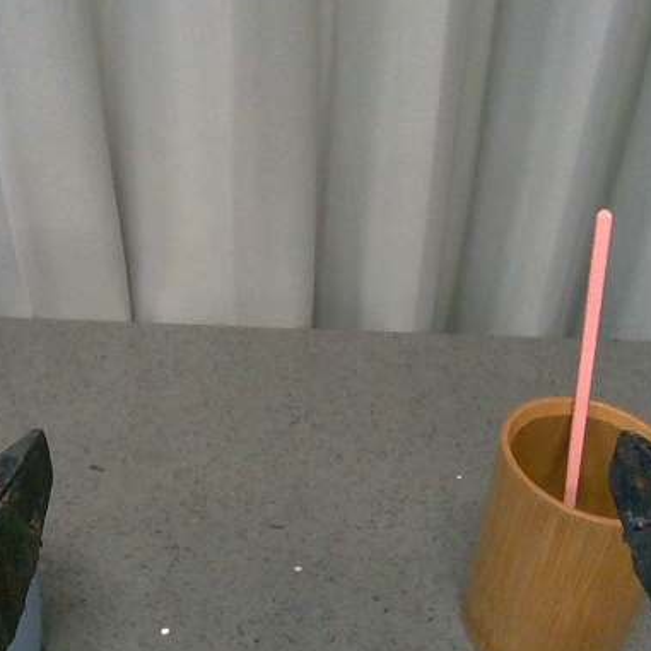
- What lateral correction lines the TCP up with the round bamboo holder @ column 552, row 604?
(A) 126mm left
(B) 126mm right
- (B) 126mm right
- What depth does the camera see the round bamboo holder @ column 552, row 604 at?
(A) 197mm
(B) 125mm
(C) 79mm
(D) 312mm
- (D) 312mm
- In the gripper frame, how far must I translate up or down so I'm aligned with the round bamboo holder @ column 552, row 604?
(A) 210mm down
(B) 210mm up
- (A) 210mm down
